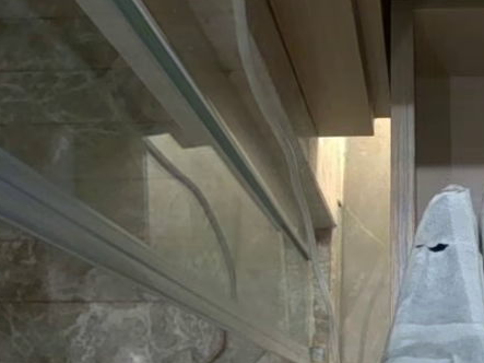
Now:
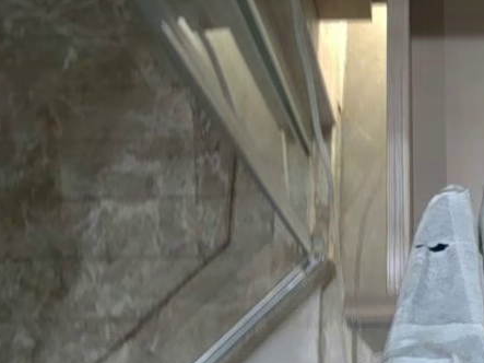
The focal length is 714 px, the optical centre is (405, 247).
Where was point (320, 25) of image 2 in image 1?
[319, 140]
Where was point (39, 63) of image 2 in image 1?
[27, 154]
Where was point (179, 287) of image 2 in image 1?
out of view
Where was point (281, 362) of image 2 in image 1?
out of view
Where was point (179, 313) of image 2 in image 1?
out of view
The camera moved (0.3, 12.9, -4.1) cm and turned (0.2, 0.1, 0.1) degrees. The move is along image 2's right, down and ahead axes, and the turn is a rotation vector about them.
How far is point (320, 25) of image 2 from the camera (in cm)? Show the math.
Match in image 1: (319, 140)
Lens distortion: small
Corrected for the turn = (319, 140) rotated by (-0.2, -0.1, -0.1) degrees = (318, 143)
Disparity in y = 143 - 25 = 118 px
Pixels from centre = 143 - 247 = -104 px
Depth = (focal length * move down - pixels from centre * move ahead) / disparity = (714 * 12.9 - (-104) * (-4.1)) / 118 = (9210.6 - 426.4) / 118 = 8784.2 / 118 = 74.4 cm
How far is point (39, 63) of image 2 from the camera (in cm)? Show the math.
Match in image 1: (27, 154)
Lens distortion: small
Corrected for the turn = (27, 154) rotated by (-0.2, -0.1, -0.1) degrees = (25, 157)
Disparity in y = 157 - 63 = 94 px
Pixels from centre = 157 - 247 = -90 px
Depth = (focal length * move down - pixels from centre * move ahead) / disparity = (714 * 12.9 - (-90) * (-4.1)) / 94 = (9210.6 - 369) / 94 = 8841.6 / 94 = 94.1 cm
